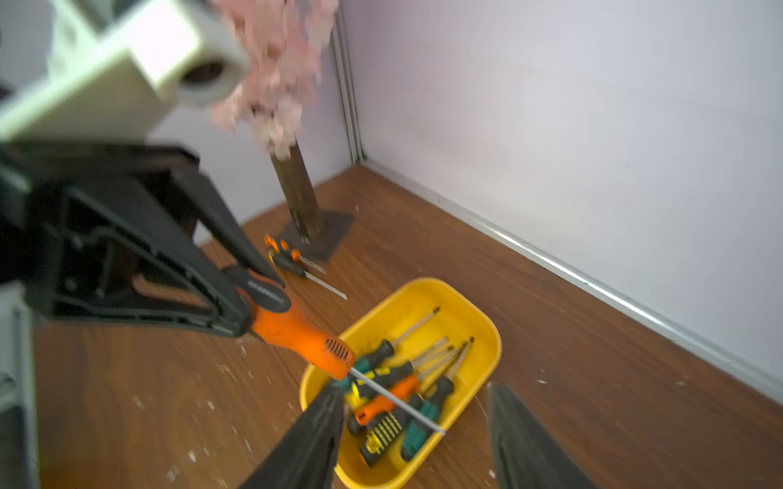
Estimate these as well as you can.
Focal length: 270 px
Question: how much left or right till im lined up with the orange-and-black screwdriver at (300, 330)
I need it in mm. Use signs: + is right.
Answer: -57

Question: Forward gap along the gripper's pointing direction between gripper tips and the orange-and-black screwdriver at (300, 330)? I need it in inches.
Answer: 2.0

